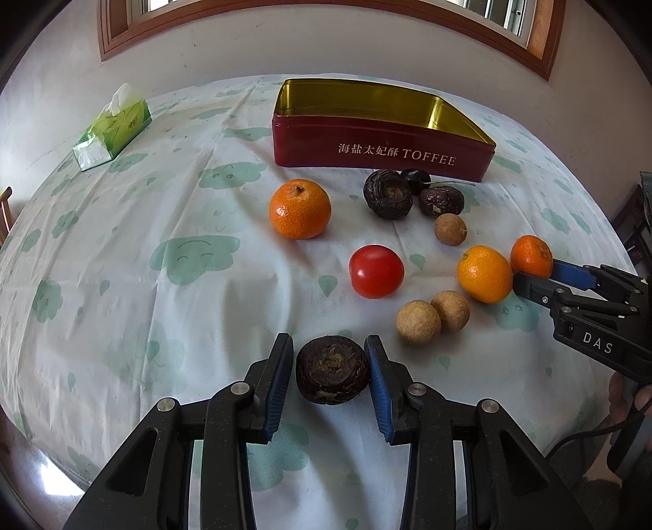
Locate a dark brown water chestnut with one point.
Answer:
(332, 369)

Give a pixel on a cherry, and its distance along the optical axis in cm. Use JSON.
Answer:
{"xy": [416, 179], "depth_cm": 19.0}

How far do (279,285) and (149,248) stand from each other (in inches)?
4.37

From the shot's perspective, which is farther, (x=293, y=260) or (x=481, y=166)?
(x=481, y=166)

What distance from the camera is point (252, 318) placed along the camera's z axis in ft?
0.439

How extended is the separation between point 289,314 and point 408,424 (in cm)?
8.9

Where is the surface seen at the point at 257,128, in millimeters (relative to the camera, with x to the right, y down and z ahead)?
(-88, -184, 265)

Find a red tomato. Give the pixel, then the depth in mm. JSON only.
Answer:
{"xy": [376, 271], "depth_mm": 130}

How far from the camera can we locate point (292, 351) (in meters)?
0.118

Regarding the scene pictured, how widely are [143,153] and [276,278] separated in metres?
0.289

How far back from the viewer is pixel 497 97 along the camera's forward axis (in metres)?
0.543

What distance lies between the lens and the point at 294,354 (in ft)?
0.406

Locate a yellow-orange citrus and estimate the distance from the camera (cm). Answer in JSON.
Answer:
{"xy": [484, 274], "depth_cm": 13.1}

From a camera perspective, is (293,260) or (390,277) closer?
(390,277)

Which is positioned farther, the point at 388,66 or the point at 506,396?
the point at 388,66

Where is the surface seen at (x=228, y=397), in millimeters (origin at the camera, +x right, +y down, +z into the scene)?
(-33, 40, 71)

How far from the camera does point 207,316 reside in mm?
132

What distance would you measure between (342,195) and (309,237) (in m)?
0.058

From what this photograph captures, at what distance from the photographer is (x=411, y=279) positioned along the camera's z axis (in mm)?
155

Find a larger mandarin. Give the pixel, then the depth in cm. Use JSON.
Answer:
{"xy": [300, 209], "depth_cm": 14.6}

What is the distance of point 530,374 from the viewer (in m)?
0.120

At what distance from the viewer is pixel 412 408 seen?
71 mm

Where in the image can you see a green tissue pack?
(112, 129)
